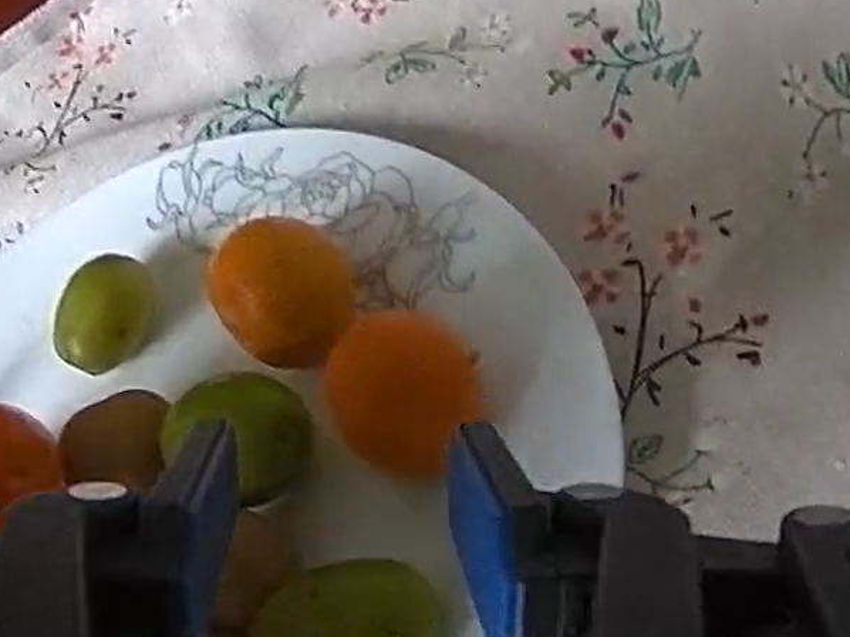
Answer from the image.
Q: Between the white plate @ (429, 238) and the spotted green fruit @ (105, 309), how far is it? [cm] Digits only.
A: 8.2
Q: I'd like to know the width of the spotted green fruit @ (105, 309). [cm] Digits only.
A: 2.5
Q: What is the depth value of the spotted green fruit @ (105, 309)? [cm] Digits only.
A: 25.7
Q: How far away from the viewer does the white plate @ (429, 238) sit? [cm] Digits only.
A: 24.2
